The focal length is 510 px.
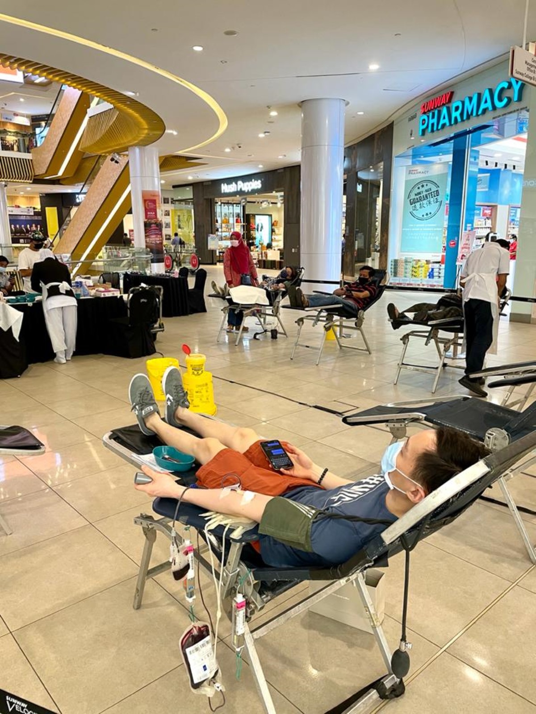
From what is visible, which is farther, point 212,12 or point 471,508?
point 212,12

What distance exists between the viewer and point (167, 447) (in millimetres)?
2199

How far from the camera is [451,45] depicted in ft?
25.0

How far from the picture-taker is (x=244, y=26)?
6.58m

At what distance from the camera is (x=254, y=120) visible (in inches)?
475

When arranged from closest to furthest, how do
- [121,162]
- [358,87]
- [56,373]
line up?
1. [56,373]
2. [358,87]
3. [121,162]

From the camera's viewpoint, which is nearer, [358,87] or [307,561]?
[307,561]

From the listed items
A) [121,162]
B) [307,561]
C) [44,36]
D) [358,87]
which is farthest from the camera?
[121,162]

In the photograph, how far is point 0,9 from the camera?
5.94m

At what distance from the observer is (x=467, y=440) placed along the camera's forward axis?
1.49 metres

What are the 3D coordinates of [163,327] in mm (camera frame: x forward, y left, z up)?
(7520, 1545, 433)

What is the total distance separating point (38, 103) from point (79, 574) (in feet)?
63.4

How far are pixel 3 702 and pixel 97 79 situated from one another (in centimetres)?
964

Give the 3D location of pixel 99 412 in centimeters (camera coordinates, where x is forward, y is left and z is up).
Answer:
(438, 145, -48)

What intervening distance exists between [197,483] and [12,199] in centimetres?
3055

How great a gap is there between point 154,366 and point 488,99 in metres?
8.31

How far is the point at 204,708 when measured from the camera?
161cm

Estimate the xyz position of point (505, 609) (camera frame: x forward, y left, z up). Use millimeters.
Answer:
(2043, -955, -1016)

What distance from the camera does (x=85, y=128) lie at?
15.6 metres

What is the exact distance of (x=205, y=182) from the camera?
24859 mm

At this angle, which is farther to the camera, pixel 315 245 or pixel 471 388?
pixel 315 245

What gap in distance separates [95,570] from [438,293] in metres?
12.1

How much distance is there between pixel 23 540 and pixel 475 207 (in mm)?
12417
